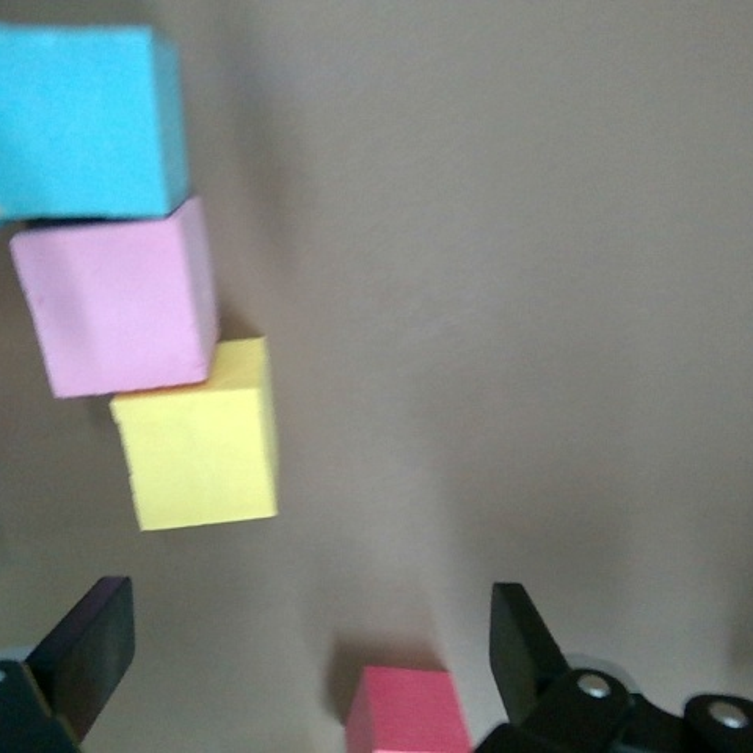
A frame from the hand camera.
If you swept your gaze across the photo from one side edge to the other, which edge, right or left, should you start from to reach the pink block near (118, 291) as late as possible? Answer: Right.
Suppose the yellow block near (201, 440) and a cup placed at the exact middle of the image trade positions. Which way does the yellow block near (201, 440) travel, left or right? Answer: Right.
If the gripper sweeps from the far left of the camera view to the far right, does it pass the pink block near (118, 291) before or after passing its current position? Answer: Before.
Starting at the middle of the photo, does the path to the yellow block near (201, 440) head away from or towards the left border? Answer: Towards.
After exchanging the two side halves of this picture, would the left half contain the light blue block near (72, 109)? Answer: No.
